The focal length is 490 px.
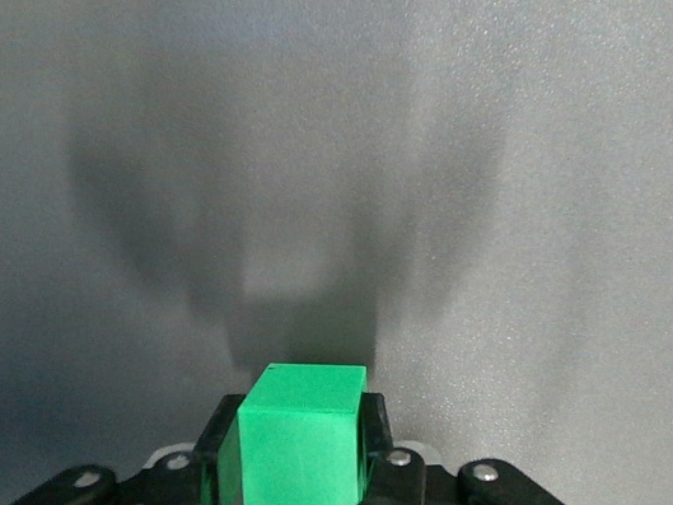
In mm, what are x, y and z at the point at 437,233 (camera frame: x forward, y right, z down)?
(164, 33, -6)

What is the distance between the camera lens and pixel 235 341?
0.589 ft

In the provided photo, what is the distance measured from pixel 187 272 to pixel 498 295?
10.8 centimetres

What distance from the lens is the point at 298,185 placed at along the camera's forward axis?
16.5 centimetres

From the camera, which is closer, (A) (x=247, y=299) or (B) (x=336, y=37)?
(B) (x=336, y=37)

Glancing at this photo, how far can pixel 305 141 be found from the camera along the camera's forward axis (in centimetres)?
16.2

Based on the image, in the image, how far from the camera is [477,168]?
158 mm

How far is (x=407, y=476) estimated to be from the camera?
0.109 metres

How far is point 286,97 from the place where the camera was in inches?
6.27

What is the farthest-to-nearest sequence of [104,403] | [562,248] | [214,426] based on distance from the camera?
1. [104,403]
2. [562,248]
3. [214,426]

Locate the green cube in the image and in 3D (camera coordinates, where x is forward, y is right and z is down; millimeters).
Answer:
(303, 444), at (132, -9, 52)

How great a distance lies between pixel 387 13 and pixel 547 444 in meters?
0.156

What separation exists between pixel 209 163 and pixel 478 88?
0.297ft

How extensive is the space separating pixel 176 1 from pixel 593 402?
0.193m

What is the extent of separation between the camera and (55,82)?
167 mm

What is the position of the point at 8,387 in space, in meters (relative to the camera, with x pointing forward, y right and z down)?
(0.195, -0.131, 0.054)

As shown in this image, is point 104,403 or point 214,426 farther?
point 104,403

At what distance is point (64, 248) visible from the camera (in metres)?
0.180
